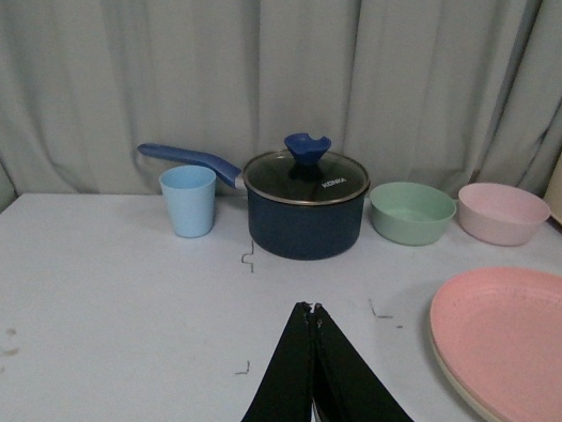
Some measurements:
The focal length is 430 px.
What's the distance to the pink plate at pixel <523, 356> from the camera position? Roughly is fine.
42 cm from the camera.

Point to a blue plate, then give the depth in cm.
I can't answer that: there isn't a blue plate in the photo.

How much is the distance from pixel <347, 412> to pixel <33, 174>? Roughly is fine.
About 73 cm.

